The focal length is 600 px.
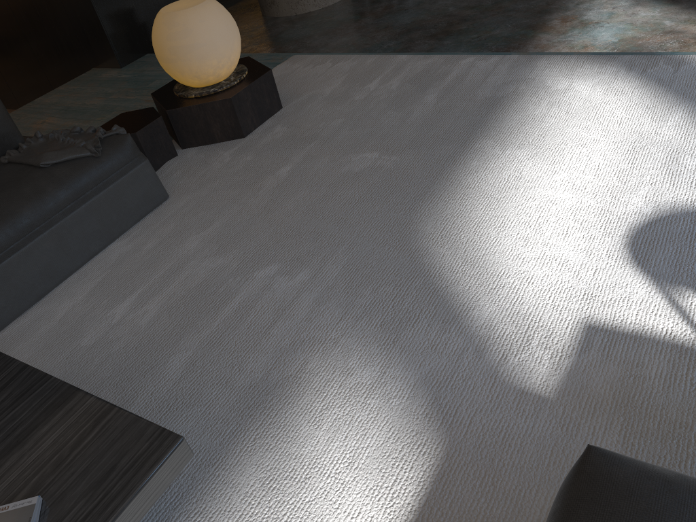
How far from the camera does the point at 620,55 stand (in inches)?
121

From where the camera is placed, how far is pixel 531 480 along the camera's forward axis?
4.55ft

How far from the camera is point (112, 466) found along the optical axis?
1.27 m

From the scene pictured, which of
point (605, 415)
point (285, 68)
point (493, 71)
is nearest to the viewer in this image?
point (605, 415)

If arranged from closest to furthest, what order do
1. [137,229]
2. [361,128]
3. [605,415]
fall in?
[605,415] → [137,229] → [361,128]

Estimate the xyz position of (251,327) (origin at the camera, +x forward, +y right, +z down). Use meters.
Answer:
(2.01, -0.32, 0.22)

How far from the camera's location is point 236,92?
3.14 m

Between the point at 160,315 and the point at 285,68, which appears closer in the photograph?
the point at 160,315

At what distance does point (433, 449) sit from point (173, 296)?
46.3 inches

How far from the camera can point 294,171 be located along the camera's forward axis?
9.19 feet

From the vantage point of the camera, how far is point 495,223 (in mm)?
2178

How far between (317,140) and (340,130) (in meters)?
0.13

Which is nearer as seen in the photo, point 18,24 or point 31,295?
point 31,295

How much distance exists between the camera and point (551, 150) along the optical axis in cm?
249

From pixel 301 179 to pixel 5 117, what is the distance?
135 centimetres

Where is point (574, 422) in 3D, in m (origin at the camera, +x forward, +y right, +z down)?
(1.48, 0.56, 0.40)

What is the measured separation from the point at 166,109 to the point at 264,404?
2.00 m

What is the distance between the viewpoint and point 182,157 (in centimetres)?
319

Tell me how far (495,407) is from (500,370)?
0.41 ft

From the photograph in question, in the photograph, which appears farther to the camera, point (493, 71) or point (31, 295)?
point (493, 71)

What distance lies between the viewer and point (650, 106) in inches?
103

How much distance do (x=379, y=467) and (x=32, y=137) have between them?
2385 mm

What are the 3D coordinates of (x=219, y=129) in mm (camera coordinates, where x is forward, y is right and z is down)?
(3197, -680, -698)
